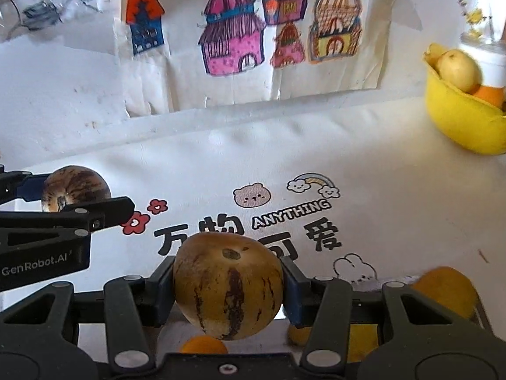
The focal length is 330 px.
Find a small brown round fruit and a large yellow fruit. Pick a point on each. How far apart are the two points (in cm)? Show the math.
Small brown round fruit: at (70, 185), depth ≈ 19.6 cm
Large yellow fruit: at (228, 280), depth ≈ 11.0 cm
Difference in the image plane ≈ 10.8 cm
Depth difference = 19.6 - 11.0 = 8.6 cm
Straight-line distance = √(difference in the image plane² + depth difference²) = √(10.8² + 8.6²) = 13.8 cm
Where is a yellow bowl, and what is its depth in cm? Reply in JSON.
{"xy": [478, 126], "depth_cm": 33.5}
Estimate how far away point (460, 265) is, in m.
0.265
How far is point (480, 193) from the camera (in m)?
0.329
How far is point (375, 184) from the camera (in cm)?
35.3
